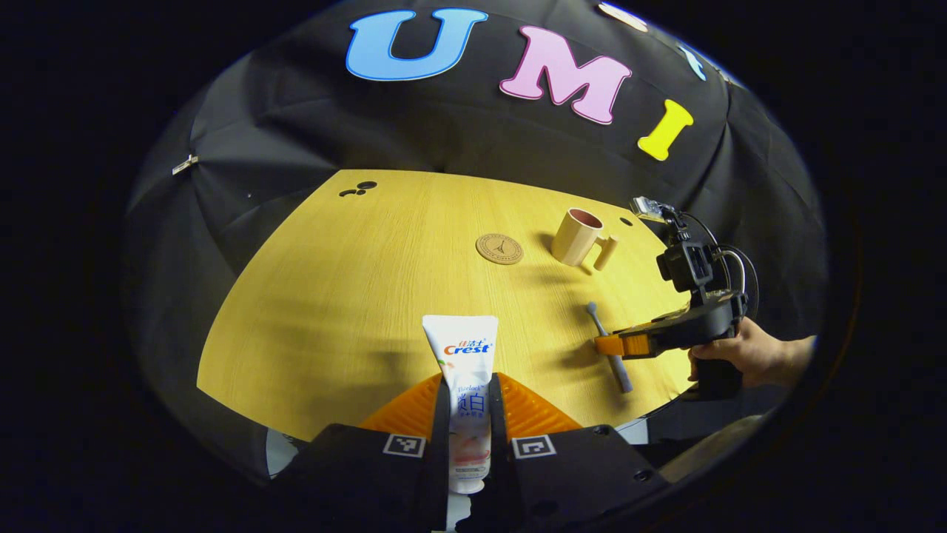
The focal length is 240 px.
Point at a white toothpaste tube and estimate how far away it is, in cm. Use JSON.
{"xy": [467, 348], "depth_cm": 11.8}
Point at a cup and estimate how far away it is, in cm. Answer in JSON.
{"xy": [578, 236], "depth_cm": 40.9}
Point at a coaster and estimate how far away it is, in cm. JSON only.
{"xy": [499, 249], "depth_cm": 45.5}
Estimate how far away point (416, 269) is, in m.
0.37
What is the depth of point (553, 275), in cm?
43.2
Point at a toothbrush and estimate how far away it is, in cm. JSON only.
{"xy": [601, 326], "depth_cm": 34.8}
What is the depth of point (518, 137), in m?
0.55
